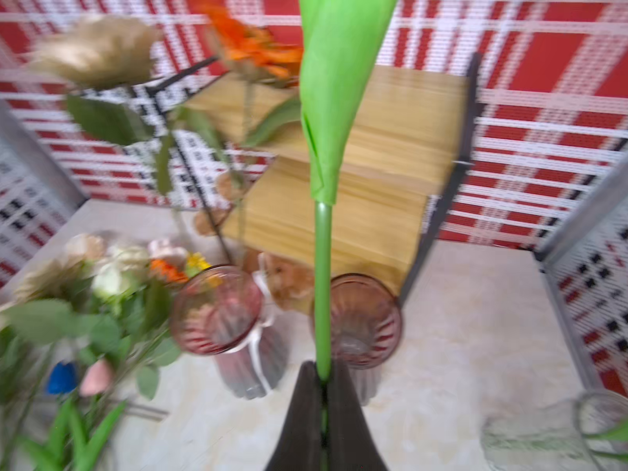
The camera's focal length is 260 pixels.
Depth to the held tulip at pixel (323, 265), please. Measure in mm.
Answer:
From the lens, the held tulip at pixel (323, 265) is about 77 millimetres away.
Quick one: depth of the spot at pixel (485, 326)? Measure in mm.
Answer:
The distance between the lens and the spot at pixel (485, 326) is 478 millimetres.
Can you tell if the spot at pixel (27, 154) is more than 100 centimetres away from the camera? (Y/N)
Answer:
N
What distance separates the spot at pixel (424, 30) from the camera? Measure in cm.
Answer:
The depth of the spot at pixel (424, 30) is 35.4 centimetres.
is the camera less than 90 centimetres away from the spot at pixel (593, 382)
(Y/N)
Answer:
Y
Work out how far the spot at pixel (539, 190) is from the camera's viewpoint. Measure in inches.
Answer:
The distance from the camera to the spot at pixel (539, 190) is 19.6 inches.
